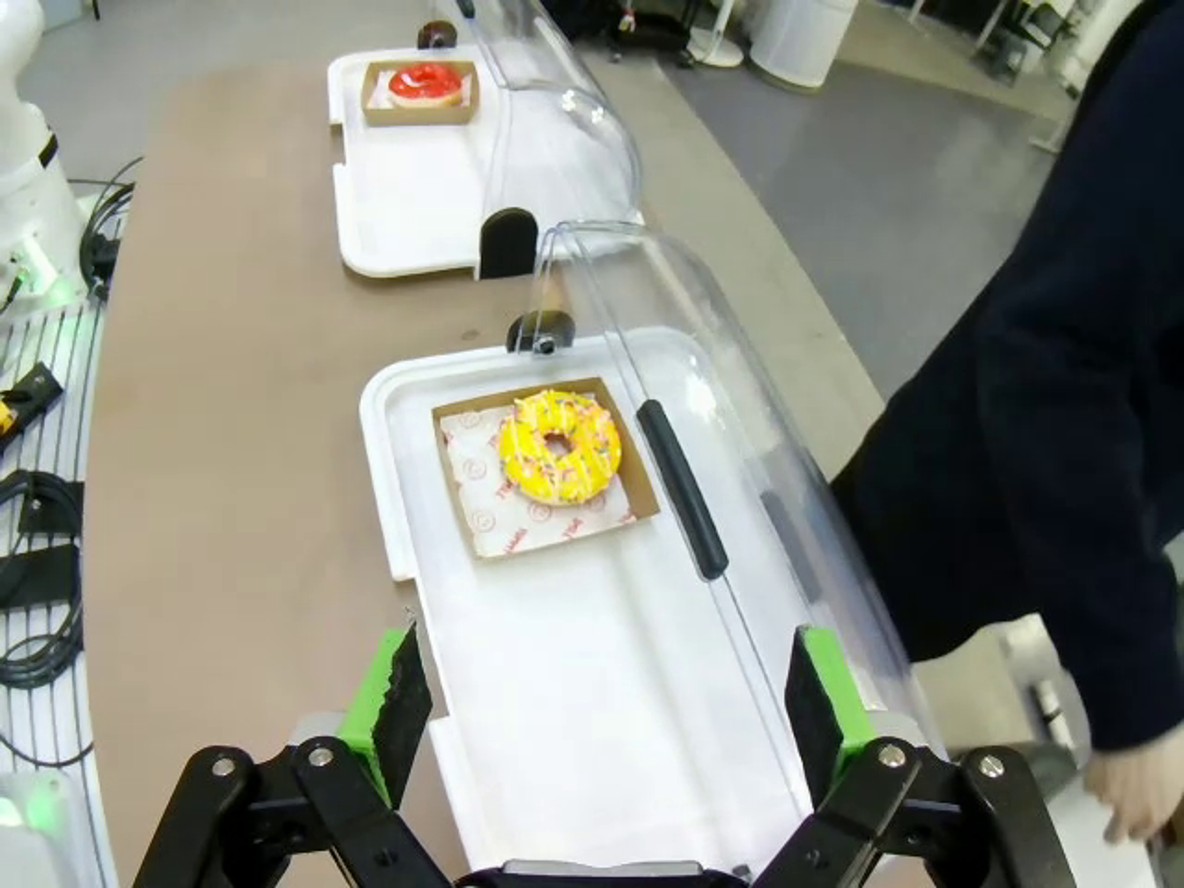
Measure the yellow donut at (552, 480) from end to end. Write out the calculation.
Real span ≈ 9.3 cm
Opposite edges: (498, 447), (620, 447)
Span in pixels = 620 - 498 = 122 px
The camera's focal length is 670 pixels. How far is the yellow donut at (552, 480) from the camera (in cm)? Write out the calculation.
Depth = focal length · real span / span in pixels = 670 · 9.3 / 122 = 51.1 cm
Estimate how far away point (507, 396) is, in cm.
52.5
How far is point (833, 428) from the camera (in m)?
1.799
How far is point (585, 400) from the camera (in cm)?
52.4
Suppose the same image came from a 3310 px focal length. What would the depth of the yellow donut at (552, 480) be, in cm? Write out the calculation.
Depth = focal length · real span / span in pixels = 3310 · 9.3 / 122 = 252.3 cm
